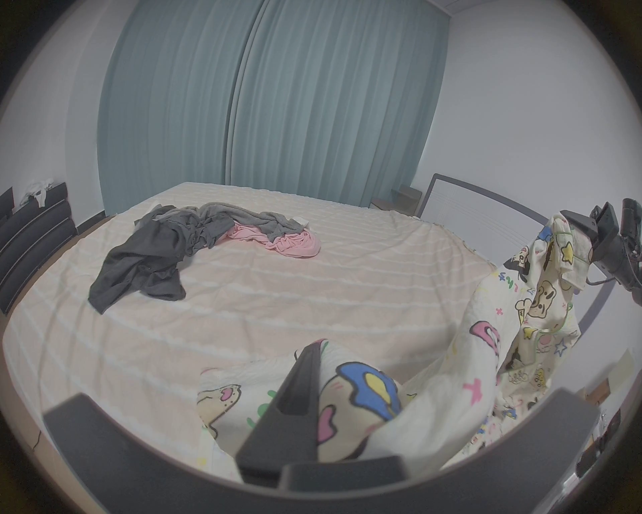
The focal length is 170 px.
<question>Find how much deeper the surface at column 182, row 185 is than the surface at column 192, row 362 in this image. Answer in a sentence.</question>
<answer>Measured from the camera, the surface at column 182, row 185 sits behind the surface at column 192, row 362 by 76.1 centimetres.</answer>
<question>Taking the surface at column 274, row 253 as the reference, how far behind it is the surface at column 304, row 145 in depth? Answer in a sentence.</question>
<answer>The camera's distance to the surface at column 304, row 145 is greater than its distance to the surface at column 274, row 253 by 72.1 centimetres.</answer>
<question>Along the camera's optical axis, how much farther is the surface at column 426, row 208 than the surface at column 260, row 134? Answer in a sentence.</question>
<answer>The distance from the camera to the surface at column 426, row 208 exceeds that to the surface at column 260, row 134 by 17.5 centimetres.</answer>
<question>Estimate how far the surface at column 274, row 253 lies from the surface at column 182, row 185 in the physical scene. Answer in a sentence.</question>
<answer>A string stretched from the surface at column 182, row 185 to the surface at column 274, row 253 would measure 106.3 centimetres.</answer>
<question>Quick one: depth of the surface at column 238, row 185? Answer in a sentence.</question>
<answer>From the lens, the surface at column 238, row 185 is about 133.4 centimetres away.</answer>
<question>What's the 3D distance the surface at column 304, row 145 to the surface at column 260, row 134? Answer in a sentence.</question>
<answer>The surface at column 304, row 145 and the surface at column 260, row 134 sit about 36.0 centimetres from each other.</answer>
